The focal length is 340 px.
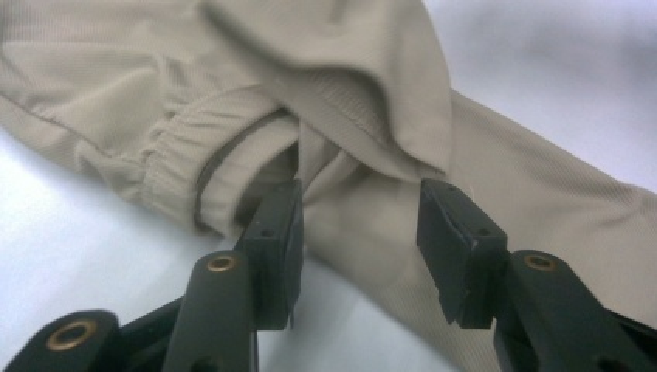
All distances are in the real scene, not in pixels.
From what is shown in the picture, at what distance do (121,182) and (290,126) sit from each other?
0.056 metres

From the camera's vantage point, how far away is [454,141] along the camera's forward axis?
14.3 centimetres

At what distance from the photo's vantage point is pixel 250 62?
13.5 cm

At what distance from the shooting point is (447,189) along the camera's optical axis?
3.60 inches

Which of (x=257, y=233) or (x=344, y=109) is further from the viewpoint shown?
(x=344, y=109)

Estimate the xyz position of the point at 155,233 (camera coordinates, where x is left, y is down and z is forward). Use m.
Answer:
(0.060, 0.016, 0.116)

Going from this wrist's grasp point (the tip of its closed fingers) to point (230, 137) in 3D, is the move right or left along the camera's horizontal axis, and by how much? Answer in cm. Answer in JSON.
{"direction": "left", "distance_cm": 4.0}

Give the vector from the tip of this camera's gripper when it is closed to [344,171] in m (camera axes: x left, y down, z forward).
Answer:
(0.004, -0.013, 0.003)

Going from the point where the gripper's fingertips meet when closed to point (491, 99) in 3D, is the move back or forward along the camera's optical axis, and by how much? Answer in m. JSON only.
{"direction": "forward", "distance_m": 0.062}

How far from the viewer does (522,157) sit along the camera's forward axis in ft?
0.454

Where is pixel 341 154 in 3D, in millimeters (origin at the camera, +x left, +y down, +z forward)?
(-4, -11, 117)

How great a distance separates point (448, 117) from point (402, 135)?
0.033 m

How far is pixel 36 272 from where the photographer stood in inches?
4.41

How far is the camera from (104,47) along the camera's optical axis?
144 millimetres

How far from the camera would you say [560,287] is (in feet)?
0.201

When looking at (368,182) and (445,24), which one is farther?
(445,24)

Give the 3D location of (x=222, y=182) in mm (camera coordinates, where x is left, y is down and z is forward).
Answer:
(32, -1, 100)

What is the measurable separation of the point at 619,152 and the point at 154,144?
0.205 metres

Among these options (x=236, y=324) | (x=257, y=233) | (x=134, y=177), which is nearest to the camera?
(x=236, y=324)

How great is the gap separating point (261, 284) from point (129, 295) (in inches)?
2.66

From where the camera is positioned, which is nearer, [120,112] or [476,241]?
[476,241]

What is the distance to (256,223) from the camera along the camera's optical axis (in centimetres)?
7.8

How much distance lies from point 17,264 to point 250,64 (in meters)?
0.108

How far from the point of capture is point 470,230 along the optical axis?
0.073 metres

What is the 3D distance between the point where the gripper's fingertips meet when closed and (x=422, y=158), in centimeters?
3.0

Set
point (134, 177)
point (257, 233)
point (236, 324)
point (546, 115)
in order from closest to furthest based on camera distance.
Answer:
point (236, 324)
point (257, 233)
point (134, 177)
point (546, 115)

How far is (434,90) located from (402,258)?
7.8 centimetres
